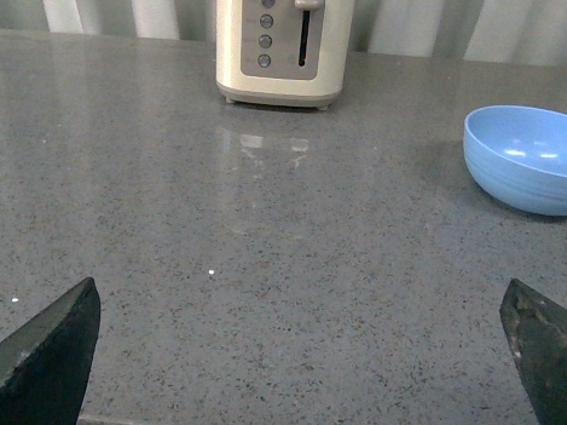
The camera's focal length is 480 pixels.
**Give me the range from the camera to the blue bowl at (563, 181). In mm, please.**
The camera is 345 millimeters from the blue bowl.

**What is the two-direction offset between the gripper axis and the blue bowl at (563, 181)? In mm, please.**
Move the gripper 217 millimeters right and 95 millimeters down.

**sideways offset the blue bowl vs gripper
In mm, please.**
217 millimeters right, more or less.

